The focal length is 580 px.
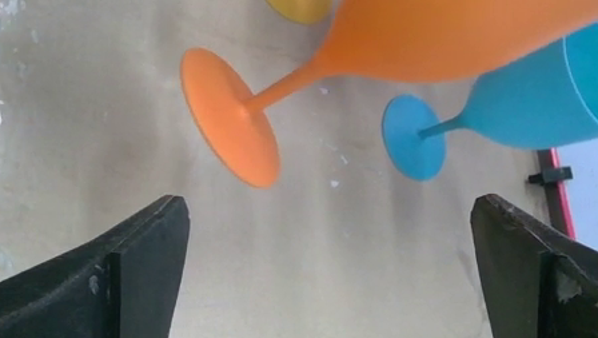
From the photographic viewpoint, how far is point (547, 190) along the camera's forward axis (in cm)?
57.5

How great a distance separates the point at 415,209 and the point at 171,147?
0.211m

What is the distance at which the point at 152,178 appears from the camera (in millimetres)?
348

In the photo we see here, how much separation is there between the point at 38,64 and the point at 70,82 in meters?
0.018

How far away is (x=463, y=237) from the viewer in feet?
1.634

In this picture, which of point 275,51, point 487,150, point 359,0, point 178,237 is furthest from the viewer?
point 487,150

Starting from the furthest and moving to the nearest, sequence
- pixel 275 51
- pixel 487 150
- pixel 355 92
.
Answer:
pixel 487 150 → pixel 355 92 → pixel 275 51

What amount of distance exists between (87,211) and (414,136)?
10.67 inches

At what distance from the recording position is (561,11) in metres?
0.204

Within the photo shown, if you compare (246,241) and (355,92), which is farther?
(355,92)

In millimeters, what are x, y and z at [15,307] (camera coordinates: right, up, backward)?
(-37, -18, -80)

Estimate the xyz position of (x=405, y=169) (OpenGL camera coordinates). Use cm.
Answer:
(8.7, 0.0, -47.1)

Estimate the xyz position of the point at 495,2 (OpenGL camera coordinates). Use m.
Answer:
(0.071, 0.060, -0.203)

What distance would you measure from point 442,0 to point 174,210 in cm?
13.0

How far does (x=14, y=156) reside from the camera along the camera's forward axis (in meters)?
0.307

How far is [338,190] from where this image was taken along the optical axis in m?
0.428

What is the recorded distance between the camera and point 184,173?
360 mm

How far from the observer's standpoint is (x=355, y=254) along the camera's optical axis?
42.4 cm

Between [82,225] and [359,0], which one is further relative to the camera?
[82,225]

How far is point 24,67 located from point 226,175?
13.1 centimetres

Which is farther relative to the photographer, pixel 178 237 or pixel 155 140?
pixel 155 140

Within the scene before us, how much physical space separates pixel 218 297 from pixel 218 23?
0.181m

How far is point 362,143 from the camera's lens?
1.481 feet
